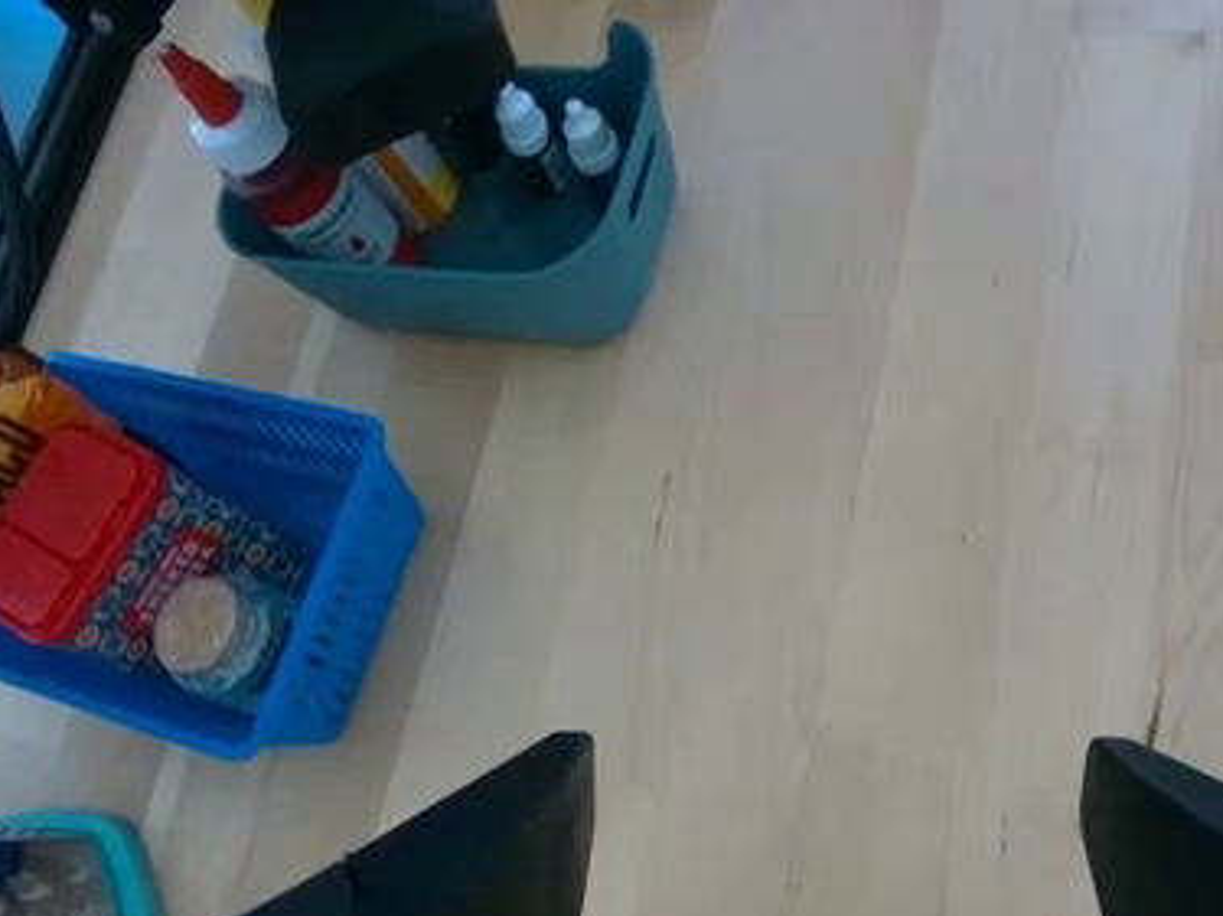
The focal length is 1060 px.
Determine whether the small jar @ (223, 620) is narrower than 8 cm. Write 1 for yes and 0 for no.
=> 1
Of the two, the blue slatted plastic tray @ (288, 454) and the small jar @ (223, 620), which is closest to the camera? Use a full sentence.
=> Between the blue slatted plastic tray @ (288, 454) and the small jar @ (223, 620), the one that comes first in depth is the small jar.
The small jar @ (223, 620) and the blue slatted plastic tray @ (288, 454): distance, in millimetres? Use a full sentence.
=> The vector from the small jar @ (223, 620) to the blue slatted plastic tray @ (288, 454) has a length of 75 mm.
